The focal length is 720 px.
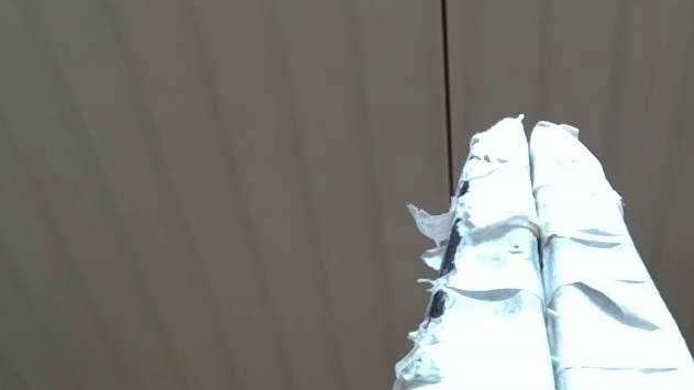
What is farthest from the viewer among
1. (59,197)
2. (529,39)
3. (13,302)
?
(13,302)

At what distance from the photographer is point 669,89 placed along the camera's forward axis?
425mm

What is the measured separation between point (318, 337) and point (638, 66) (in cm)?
33.1

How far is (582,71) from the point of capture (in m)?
0.424

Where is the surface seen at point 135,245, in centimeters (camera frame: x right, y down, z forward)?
(-14.7, 3.6, 54.7)

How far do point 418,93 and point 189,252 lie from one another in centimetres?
21.3

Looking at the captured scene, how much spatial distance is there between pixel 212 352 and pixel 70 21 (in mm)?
293

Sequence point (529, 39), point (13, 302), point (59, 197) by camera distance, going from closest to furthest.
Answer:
1. point (529, 39)
2. point (59, 197)
3. point (13, 302)

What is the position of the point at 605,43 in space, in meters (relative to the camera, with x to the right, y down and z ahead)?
(0.154, -0.091, 0.411)

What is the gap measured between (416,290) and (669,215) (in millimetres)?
198

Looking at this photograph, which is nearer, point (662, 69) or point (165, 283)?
point (662, 69)

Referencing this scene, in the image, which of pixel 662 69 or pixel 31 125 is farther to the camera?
pixel 31 125

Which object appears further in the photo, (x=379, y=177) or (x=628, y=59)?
(x=379, y=177)

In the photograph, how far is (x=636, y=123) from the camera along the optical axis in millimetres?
443

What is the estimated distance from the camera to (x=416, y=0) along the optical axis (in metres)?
0.407

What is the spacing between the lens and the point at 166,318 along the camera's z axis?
0.596 meters

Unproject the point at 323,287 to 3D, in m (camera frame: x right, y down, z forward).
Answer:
(-0.015, 0.070, 0.559)

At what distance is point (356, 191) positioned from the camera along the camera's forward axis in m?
0.497

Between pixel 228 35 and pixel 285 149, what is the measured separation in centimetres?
8.4

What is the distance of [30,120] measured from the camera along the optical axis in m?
0.488

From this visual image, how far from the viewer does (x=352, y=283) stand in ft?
1.814

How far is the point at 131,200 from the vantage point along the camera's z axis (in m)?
0.521

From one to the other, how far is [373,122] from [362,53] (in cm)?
4.9
